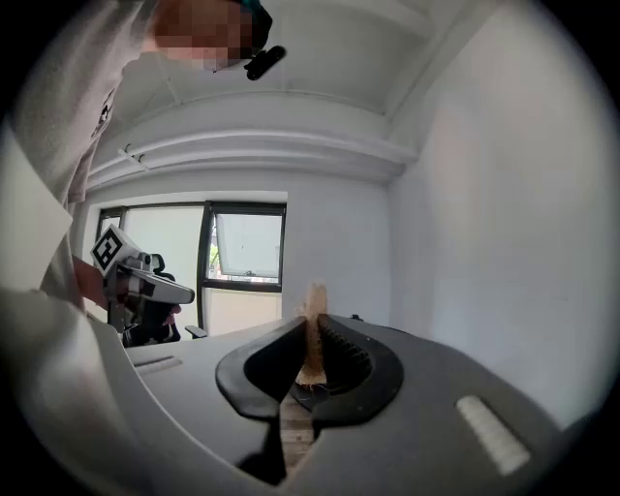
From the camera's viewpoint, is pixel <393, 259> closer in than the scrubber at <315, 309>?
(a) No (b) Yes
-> (a) No
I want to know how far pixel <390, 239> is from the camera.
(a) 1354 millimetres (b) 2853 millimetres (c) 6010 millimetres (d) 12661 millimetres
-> (a) 1354 millimetres
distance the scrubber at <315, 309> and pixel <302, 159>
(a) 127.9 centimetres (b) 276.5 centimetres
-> (a) 127.9 centimetres
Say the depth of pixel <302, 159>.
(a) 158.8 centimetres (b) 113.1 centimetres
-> (b) 113.1 centimetres
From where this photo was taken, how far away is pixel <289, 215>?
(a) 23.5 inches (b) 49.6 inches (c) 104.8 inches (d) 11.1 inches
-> (b) 49.6 inches
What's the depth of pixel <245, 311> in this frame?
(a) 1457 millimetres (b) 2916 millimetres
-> (a) 1457 millimetres
